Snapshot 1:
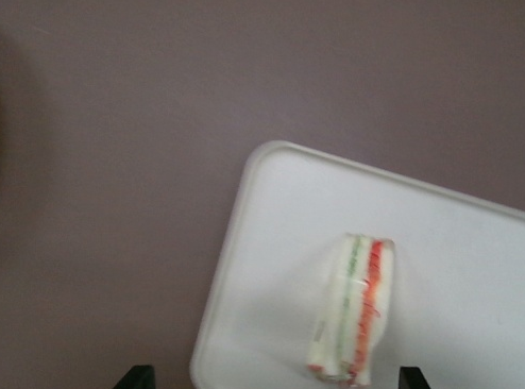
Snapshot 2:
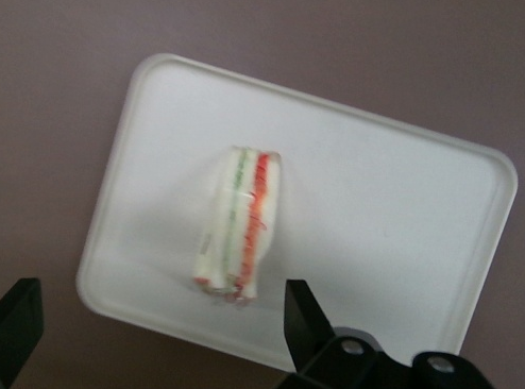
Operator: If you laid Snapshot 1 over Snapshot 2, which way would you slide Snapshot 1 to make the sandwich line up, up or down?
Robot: up
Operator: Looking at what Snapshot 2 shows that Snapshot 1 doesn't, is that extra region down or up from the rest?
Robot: down
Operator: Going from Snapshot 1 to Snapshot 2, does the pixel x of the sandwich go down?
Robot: yes
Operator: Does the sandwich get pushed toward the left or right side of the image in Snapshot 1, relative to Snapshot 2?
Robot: right
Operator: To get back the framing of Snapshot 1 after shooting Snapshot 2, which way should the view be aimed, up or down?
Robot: up
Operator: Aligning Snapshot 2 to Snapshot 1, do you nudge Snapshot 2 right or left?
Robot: right
